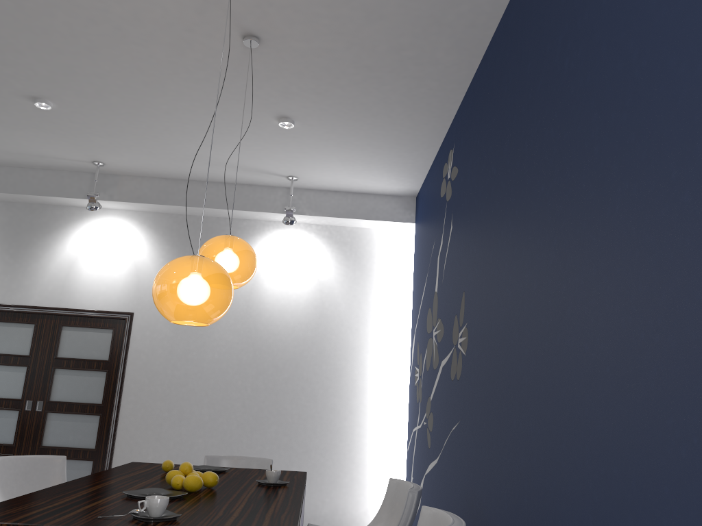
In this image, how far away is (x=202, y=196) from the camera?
21.5 ft

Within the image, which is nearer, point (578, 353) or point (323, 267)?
point (578, 353)

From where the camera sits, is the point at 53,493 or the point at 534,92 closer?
the point at 53,493

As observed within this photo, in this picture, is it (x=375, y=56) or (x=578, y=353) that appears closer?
(x=578, y=353)

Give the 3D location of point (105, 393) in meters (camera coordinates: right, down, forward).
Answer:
(-2.57, 1.36, 6.35)

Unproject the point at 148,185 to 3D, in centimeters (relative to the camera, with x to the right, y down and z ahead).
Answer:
(-219, -83, 656)

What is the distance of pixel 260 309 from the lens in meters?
6.62

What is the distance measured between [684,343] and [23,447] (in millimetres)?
6466

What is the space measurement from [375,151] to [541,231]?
310cm

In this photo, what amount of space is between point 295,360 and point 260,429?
2.58 feet

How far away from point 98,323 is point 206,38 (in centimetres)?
375

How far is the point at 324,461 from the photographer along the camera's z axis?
6294 mm

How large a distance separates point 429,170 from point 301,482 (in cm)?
344

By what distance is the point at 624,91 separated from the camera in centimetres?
198

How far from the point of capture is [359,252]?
6.83 metres

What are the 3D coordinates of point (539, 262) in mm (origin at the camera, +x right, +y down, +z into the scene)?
(824, -1, 2654)

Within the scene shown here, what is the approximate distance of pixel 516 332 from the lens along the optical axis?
2905 mm

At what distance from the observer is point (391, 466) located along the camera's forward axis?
6.32 m

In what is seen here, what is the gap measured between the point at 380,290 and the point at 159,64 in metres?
3.41

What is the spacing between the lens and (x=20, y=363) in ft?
20.9

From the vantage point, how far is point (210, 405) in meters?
6.36

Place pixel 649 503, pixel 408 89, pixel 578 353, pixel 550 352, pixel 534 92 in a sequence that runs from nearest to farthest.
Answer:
pixel 649 503 → pixel 578 353 → pixel 550 352 → pixel 534 92 → pixel 408 89

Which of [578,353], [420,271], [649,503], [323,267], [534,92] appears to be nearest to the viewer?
[649,503]
